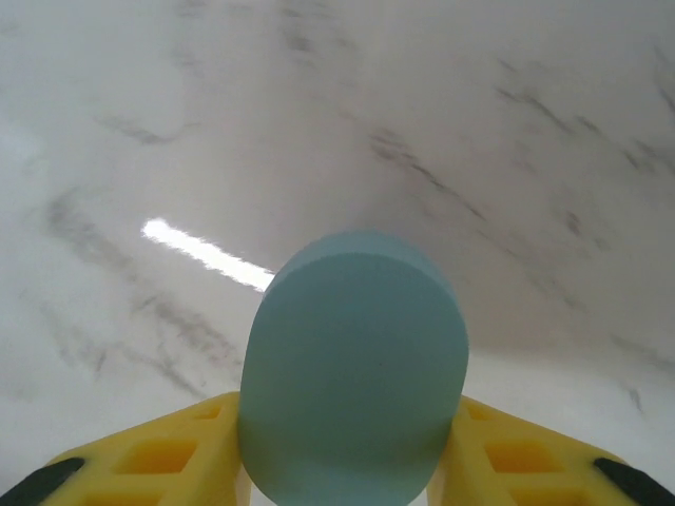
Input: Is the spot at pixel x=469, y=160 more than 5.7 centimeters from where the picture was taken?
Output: Yep
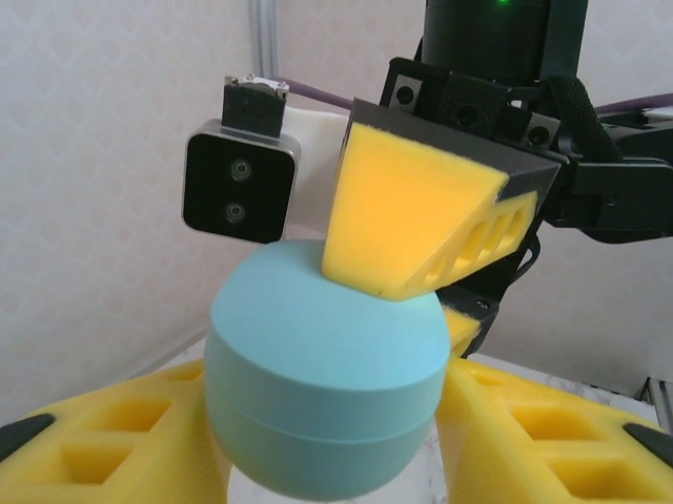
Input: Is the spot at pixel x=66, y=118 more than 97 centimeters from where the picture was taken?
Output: Nope
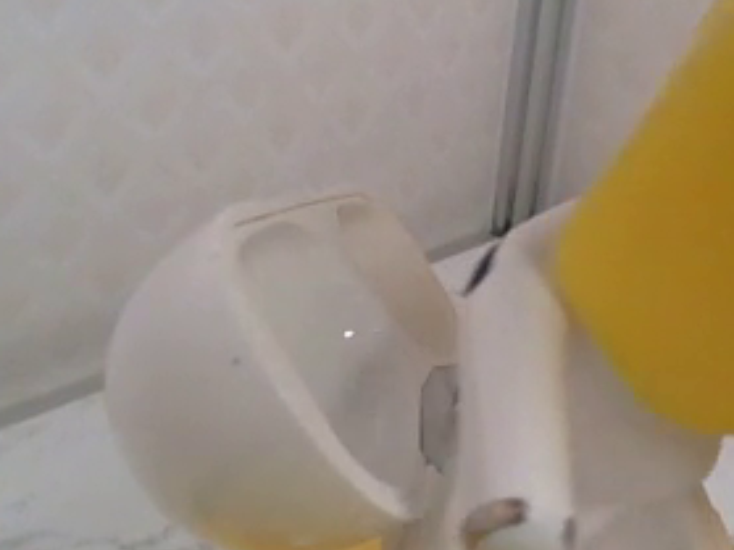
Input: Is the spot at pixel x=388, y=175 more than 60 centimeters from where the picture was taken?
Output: Yep
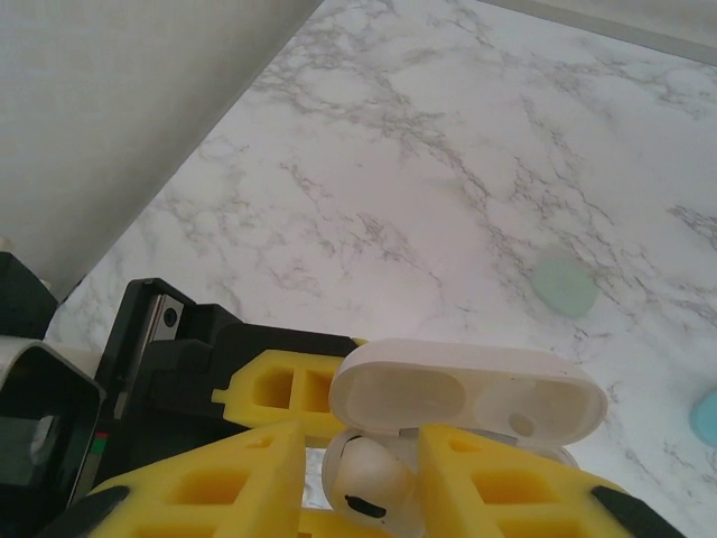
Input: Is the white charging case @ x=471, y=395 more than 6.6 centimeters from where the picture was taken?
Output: Yep
